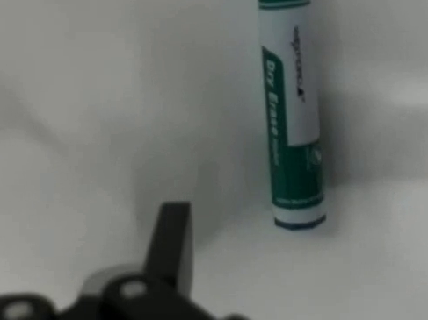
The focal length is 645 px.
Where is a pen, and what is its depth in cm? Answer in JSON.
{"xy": [289, 63], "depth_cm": 21.4}
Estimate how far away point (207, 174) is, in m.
0.245
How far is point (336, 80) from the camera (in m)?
0.231
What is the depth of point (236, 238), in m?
0.255
